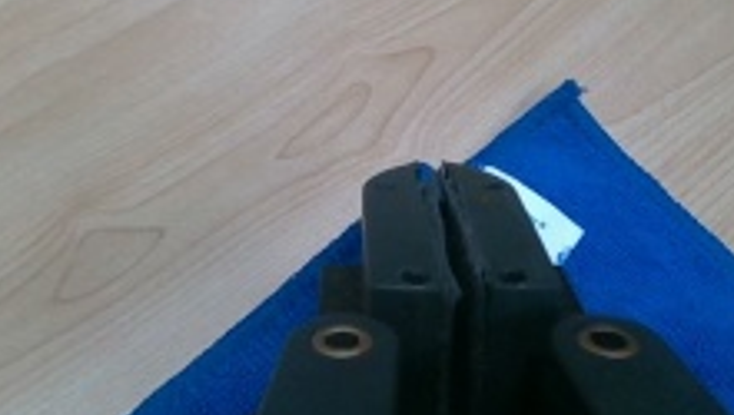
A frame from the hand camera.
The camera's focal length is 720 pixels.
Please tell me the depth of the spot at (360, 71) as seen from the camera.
Approximately 0.219 m.
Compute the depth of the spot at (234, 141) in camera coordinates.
It's 0.203 m away.
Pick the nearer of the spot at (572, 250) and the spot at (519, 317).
I'd say the spot at (519, 317).
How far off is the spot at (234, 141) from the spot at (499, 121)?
My estimate is 0.079 m.
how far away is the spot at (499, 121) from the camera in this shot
Maybe 0.217 m.
